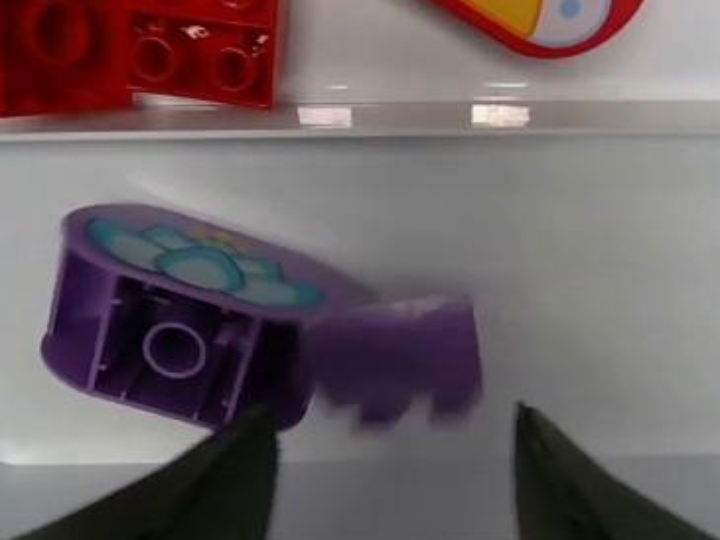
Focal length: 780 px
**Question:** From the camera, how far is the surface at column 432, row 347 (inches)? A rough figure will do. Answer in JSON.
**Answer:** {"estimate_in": 7}

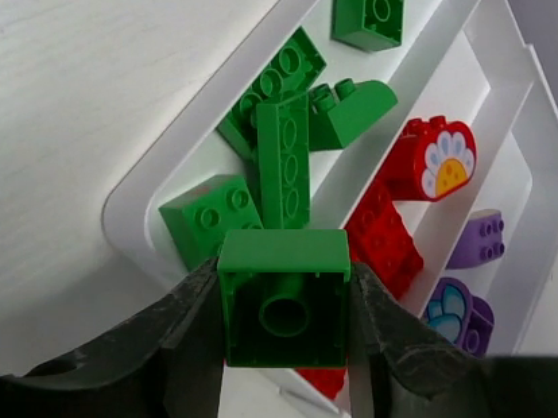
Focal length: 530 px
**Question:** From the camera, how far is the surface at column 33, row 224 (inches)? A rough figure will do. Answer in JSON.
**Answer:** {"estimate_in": 7}

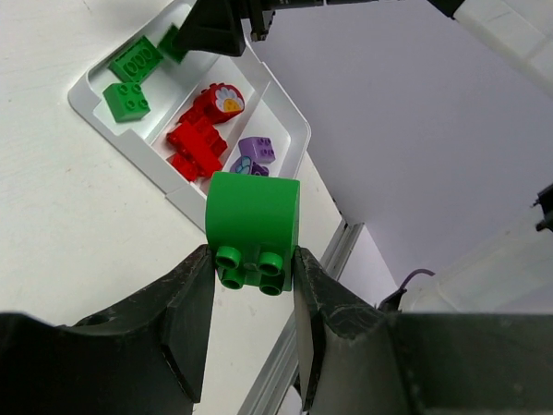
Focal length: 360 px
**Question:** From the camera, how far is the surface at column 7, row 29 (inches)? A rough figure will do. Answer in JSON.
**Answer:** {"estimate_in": 12}

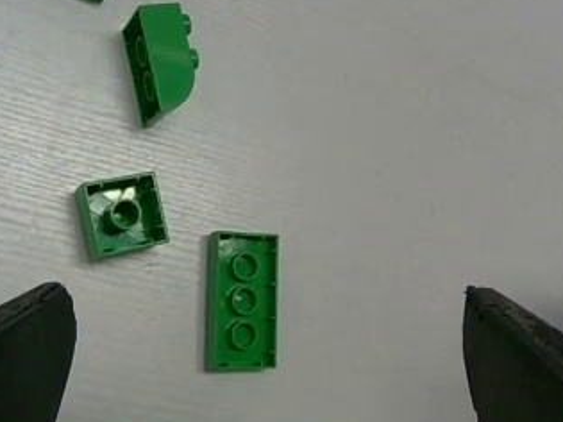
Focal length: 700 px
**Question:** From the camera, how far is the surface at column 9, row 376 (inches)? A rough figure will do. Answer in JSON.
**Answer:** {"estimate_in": 5}

